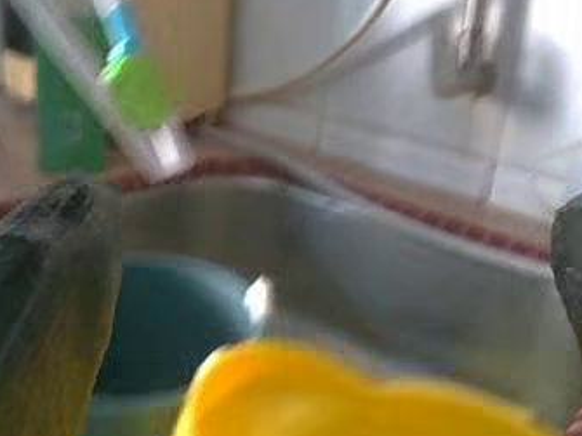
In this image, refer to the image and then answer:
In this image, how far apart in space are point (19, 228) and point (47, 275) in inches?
0.41

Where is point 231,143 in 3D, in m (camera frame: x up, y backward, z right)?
(0.078, -0.712, -0.060)

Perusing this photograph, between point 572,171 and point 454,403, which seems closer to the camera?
point 454,403

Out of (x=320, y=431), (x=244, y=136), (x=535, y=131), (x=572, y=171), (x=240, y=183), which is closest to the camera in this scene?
(x=320, y=431)

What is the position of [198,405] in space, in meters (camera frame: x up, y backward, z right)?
(-0.040, -0.151, -0.020)

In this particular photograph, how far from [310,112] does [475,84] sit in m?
0.204

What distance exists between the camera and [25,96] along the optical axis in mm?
749

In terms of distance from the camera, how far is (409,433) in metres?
0.176

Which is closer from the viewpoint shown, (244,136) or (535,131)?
(535,131)

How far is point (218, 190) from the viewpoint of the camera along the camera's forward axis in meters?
0.662

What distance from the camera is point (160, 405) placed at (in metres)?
0.168

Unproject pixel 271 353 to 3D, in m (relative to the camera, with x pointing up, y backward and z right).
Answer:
(-0.031, -0.165, -0.004)

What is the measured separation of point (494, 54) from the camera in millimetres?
593

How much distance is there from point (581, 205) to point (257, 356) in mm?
90

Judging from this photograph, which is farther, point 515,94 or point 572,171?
point 515,94

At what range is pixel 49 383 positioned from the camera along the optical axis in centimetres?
7.2

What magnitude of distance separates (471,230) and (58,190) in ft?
1.663

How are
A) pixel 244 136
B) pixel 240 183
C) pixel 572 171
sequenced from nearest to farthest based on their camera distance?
1. pixel 572 171
2. pixel 240 183
3. pixel 244 136

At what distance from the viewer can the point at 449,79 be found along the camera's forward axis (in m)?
0.549

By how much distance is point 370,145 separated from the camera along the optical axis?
693 millimetres

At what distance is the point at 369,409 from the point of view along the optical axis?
172mm

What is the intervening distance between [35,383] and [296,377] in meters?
0.105

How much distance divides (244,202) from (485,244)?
233mm
